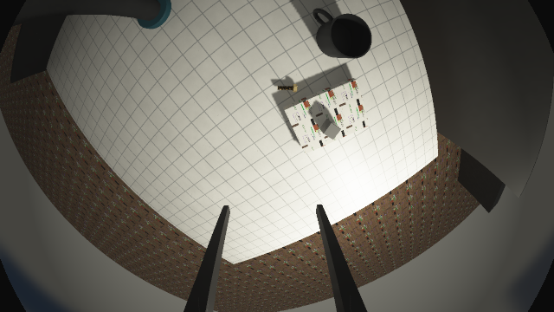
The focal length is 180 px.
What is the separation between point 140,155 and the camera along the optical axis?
44.6 cm

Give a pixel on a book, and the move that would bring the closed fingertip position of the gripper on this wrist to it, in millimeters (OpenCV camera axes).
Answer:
(330, 107), offset (124, -151, 260)

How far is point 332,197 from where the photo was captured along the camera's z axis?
56.8 cm

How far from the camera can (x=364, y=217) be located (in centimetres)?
174.9

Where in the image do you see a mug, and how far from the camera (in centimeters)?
(343, 35), 33.1 centimeters

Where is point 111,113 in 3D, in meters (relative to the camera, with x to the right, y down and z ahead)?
(-0.482, -0.125, 0.370)

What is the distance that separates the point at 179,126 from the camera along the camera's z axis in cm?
41.7

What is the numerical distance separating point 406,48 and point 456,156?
2175 millimetres

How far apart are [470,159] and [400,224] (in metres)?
1.25

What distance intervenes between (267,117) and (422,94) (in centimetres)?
46.8

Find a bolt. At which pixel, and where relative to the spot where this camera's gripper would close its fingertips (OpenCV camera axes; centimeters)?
(287,87), offset (2.7, -18.8, 24.6)

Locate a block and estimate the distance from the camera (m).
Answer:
(330,128), 0.388 m

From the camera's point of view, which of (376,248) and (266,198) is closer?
(266,198)

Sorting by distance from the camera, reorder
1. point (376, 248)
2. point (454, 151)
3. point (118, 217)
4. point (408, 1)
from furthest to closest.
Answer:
1. point (376, 248)
2. point (118, 217)
3. point (454, 151)
4. point (408, 1)

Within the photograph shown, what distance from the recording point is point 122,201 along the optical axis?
1458mm

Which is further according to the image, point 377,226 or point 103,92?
point 377,226

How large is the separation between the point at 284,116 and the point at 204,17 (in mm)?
298

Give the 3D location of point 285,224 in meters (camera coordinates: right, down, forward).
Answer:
(0.029, 0.239, 0.617)

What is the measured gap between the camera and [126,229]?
1.70 meters

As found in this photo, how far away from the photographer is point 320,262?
2177mm

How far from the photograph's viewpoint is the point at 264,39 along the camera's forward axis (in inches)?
13.17
